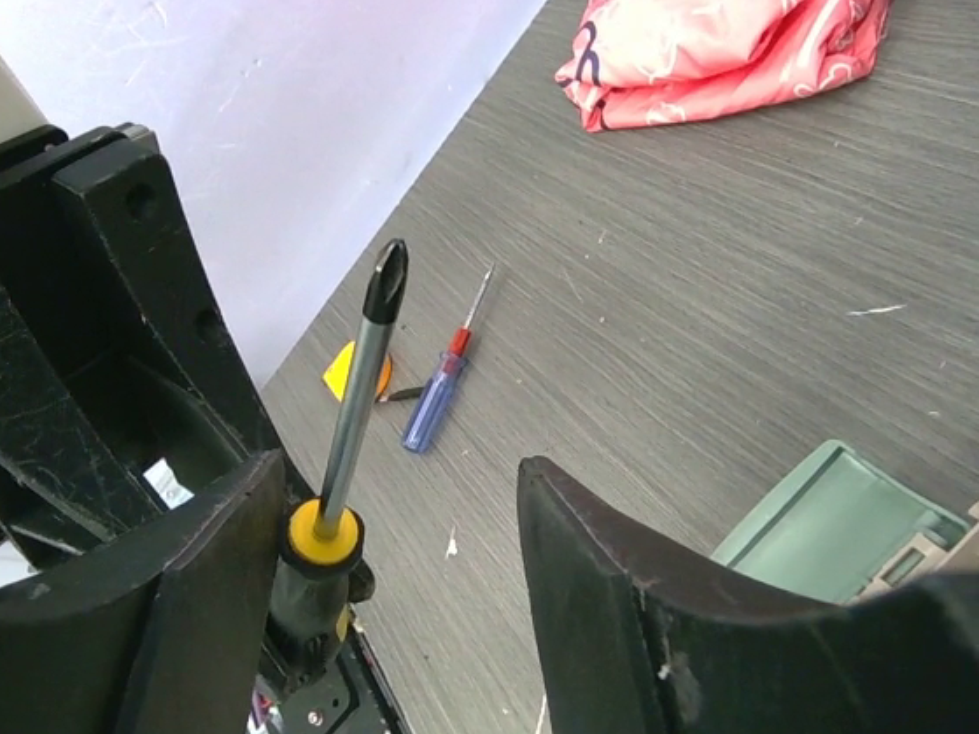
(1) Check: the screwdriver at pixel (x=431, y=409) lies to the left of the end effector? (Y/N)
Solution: N
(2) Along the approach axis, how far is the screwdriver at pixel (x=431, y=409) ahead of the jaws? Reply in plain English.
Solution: The along-axis distance from the fingertips to the screwdriver at pixel (x=431, y=409) works out to 244 millimeters.
